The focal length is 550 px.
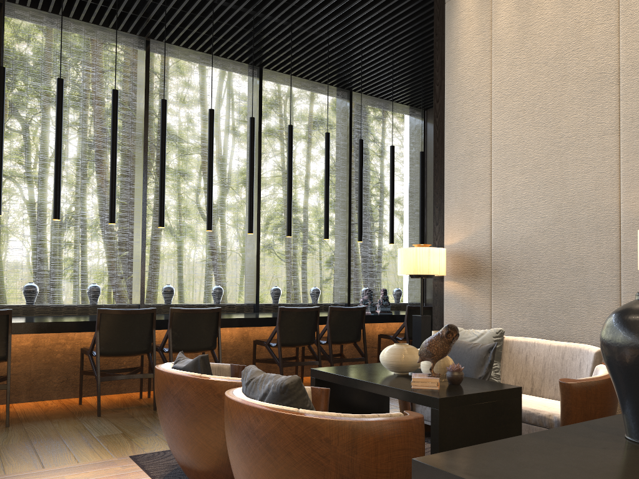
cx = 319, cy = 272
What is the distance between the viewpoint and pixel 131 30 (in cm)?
641

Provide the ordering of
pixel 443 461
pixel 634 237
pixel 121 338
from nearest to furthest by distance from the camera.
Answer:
1. pixel 443 461
2. pixel 634 237
3. pixel 121 338

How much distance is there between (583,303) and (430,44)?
4272 mm

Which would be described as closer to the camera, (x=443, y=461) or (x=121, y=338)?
(x=443, y=461)

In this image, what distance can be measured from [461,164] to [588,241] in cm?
125

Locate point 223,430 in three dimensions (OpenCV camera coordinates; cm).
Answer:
(-43, 71, 247)

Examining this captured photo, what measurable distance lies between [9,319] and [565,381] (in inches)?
144

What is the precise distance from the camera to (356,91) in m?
8.18

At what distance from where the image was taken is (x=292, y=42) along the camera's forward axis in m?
6.68

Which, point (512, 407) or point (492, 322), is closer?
point (512, 407)

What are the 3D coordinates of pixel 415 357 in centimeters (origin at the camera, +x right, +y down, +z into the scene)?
(52, 46, 302)

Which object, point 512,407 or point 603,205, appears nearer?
point 512,407

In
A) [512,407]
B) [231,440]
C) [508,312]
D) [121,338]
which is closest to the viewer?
[231,440]

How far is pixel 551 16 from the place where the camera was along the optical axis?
3.76 metres

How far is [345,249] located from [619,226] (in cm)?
502

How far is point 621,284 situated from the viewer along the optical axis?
3.33m

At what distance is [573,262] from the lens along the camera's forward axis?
11.7 ft

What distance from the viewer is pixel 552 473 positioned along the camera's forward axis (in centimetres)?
143

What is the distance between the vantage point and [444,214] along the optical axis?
4.54m

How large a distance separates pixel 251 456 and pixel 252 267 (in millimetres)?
5525

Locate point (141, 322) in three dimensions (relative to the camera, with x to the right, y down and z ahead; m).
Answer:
(-1.44, 0.41, 4.48)

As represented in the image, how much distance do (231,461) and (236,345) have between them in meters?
3.83

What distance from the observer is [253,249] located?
7.31 m
